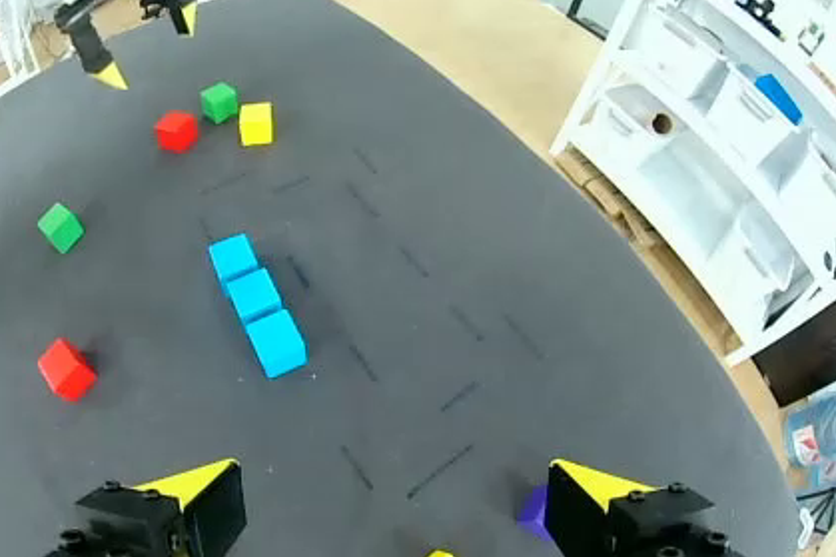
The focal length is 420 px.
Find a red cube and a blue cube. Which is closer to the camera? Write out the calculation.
Red cube: pixel (62, 364), depth ~ 21.8 cm
Blue cube: pixel (274, 338), depth ~ 25.8 cm
Depths: 21.8 < 25.8
Answer: red cube
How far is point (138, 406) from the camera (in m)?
0.25
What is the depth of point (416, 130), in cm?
41.4
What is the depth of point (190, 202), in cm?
33.0
